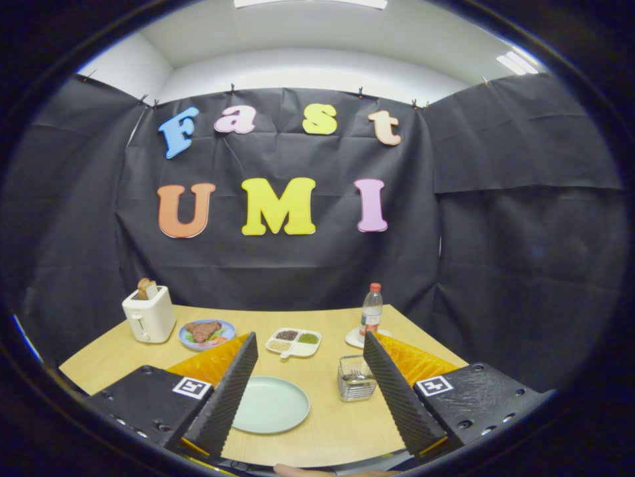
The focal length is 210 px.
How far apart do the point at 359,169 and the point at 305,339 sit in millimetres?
925

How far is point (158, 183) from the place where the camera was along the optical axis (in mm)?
830

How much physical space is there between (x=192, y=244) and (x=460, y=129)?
1.522 meters

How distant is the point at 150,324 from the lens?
1.384 feet

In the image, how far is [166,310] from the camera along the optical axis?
0.534 metres

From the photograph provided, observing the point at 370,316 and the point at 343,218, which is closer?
the point at 370,316

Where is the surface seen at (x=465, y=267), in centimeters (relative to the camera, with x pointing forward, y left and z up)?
(87.0, -74.1, -16.3)

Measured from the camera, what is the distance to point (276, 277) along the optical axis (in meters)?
0.991

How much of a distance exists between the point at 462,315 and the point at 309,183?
1.101m

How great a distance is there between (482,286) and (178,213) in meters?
1.513

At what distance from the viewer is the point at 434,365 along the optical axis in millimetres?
78

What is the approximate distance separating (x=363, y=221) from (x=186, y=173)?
0.940 meters

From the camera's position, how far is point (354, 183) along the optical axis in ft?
3.428

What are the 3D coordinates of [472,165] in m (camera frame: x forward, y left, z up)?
(0.768, -0.753, 0.410)

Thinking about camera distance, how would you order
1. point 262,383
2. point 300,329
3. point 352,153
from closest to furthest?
1. point 262,383
2. point 300,329
3. point 352,153

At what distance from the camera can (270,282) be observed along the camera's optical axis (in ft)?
3.233

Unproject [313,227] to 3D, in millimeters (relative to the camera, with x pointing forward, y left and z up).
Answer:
(1025, 17, 60)

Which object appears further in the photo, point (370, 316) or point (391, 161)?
point (391, 161)

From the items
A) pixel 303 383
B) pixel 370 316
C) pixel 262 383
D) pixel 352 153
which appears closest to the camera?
pixel 262 383

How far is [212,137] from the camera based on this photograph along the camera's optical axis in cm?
87.9

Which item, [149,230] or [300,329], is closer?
[300,329]

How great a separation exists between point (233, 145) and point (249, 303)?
0.901 meters

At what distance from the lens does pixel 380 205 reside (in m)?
1.062
